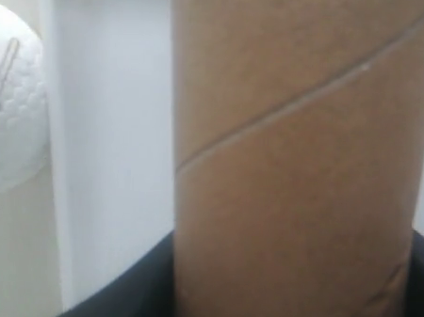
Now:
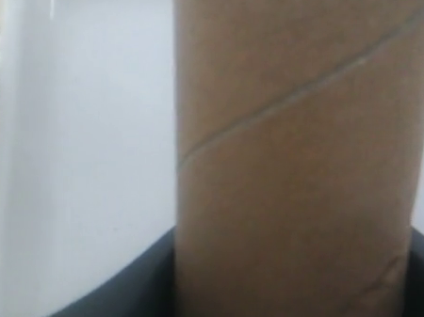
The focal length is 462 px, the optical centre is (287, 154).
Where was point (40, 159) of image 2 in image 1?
[93, 160]
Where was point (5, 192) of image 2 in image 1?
[71, 185]
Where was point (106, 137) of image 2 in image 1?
[144, 144]
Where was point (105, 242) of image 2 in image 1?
[151, 231]
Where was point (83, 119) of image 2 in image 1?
[124, 127]
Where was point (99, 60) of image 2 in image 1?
[132, 73]
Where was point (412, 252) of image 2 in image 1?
on the gripper
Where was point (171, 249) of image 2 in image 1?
on the gripper
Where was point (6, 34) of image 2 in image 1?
[52, 50]
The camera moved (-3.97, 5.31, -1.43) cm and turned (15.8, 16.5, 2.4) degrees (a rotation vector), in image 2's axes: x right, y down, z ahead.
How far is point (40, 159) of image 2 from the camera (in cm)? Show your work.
Same point in image 1: (93, 160)
Lens distortion: small
Corrected for the turn = (93, 160) rotated by (-15.8, -16.5, -2.4) degrees = (-104, 320)
Shift in y = 320 - 159 = 161 px
Pixels from centre = 320 - 154 = 166 px
Depth = (focal length * move down - pixels from centre * move ahead) / shift = (462 * 5.31 - 166 * (-1.43)) / 161 = (2453.22 - (-237.38)) / 161 = 2690.6 / 161 = 16.7 cm
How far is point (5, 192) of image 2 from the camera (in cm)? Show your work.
Same point in image 1: (71, 185)
Lens distortion: small
Corrected for the turn = (71, 185) rotated by (-15.8, -16.5, -2.4) degrees = (-143, 358)
Shift in y = 358 - 192 = 166 px
Pixels from centre = 358 - 154 = 204 px
Depth = (focal length * move down - pixels from centre * move ahead) / shift = (462 * 5.31 - 204 * (-1.43)) / 166 = (2453.22 - (-291.72)) / 166 = 2744.94 / 166 = 16.5 cm
